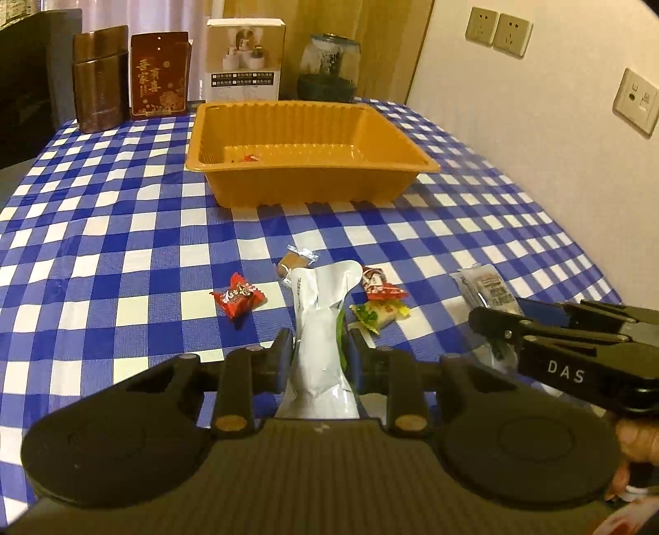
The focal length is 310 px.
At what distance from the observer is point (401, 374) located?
82mm

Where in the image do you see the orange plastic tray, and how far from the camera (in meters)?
(305, 163), 0.283 meters

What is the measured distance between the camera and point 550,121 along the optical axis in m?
0.407

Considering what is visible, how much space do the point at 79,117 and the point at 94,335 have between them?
0.464 m

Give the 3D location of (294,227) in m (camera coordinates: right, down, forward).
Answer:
(-0.028, -0.033, 0.311)

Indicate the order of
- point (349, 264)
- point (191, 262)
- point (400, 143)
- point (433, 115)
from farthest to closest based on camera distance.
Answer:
point (433, 115)
point (400, 143)
point (191, 262)
point (349, 264)

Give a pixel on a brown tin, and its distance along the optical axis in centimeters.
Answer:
[99, 78], 35.4 centimeters

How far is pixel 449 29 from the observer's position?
1.799ft

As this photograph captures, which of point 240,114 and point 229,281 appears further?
point 240,114

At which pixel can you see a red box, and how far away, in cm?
(158, 76), 42.0 cm

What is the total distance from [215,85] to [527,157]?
59.7cm

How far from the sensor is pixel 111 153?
36.8cm

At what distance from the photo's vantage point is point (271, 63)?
45.1 cm

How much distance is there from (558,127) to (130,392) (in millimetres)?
646

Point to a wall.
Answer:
[536, 144]

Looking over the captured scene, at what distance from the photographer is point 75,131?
1.355 ft

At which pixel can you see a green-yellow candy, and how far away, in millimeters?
(379, 313), 234 millimeters

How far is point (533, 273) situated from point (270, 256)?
324mm

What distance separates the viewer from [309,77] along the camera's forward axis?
0.543 m

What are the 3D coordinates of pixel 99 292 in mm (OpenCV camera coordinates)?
(-187, 27, 209)

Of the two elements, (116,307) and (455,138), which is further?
(455,138)

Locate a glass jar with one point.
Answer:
(330, 68)

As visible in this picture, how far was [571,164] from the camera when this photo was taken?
39.3 cm
